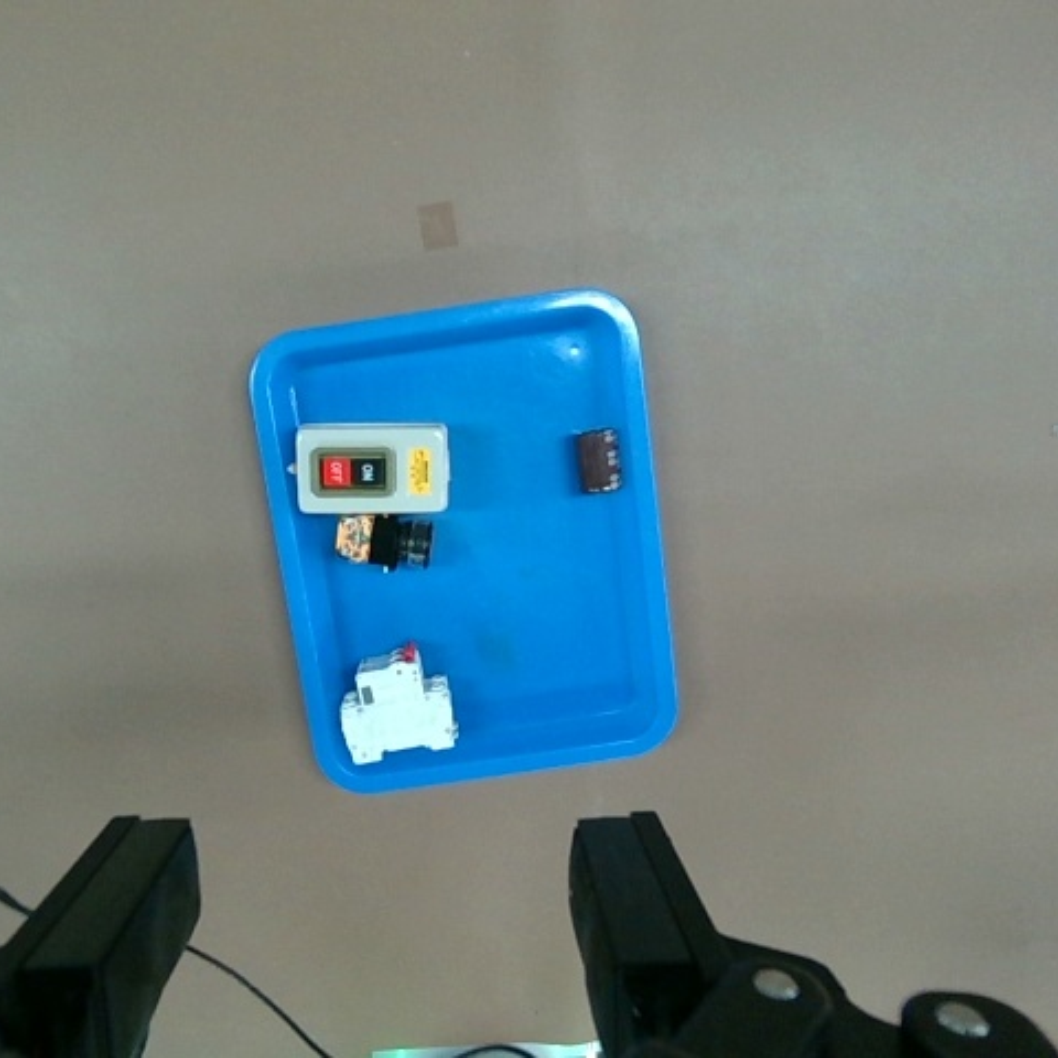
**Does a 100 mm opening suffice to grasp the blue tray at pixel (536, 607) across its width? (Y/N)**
N

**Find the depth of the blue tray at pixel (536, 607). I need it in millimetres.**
630

